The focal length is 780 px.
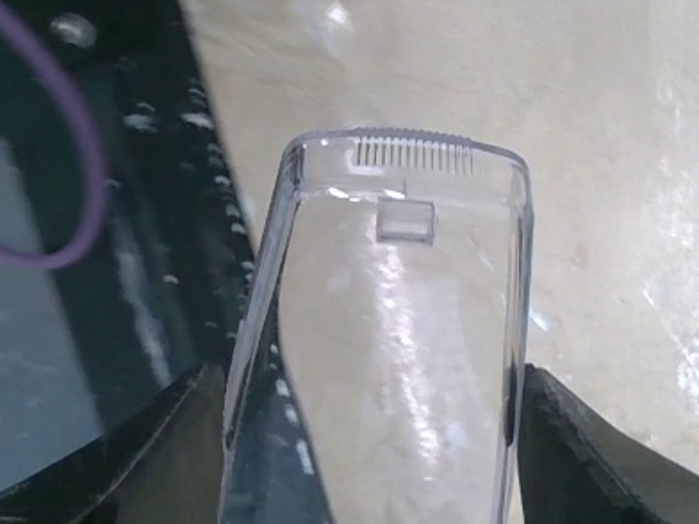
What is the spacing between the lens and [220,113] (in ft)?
1.17

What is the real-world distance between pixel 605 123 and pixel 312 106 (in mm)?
124

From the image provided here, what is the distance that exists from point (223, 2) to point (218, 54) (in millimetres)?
22

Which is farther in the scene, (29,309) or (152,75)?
(29,309)

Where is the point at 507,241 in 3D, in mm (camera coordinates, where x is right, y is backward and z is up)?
(27, -131, 3)

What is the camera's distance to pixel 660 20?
291 mm

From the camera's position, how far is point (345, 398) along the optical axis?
5.16 inches

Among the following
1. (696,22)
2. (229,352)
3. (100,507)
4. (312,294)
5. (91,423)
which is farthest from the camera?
(91,423)

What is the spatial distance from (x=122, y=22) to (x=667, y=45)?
23.1cm

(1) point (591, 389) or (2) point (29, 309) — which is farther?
(2) point (29, 309)

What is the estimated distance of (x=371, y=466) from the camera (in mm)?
131

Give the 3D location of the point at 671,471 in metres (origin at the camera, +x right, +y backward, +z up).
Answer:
(0.039, -0.092, -0.026)

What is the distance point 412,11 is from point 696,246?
0.489 feet

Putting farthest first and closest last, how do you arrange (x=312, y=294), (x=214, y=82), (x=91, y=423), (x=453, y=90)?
(x=91, y=423) > (x=214, y=82) > (x=453, y=90) > (x=312, y=294)

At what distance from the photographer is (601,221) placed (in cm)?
31.5

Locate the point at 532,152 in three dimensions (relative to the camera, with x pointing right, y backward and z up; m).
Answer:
(0.075, -0.317, 0.045)

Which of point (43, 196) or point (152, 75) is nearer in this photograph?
point (152, 75)

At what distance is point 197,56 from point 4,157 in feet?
0.38

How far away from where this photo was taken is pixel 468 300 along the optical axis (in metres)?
0.13

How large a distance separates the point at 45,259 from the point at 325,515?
0.31 metres

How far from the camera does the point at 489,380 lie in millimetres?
133

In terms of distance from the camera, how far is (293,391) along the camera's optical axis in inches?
5.19

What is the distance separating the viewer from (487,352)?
132mm
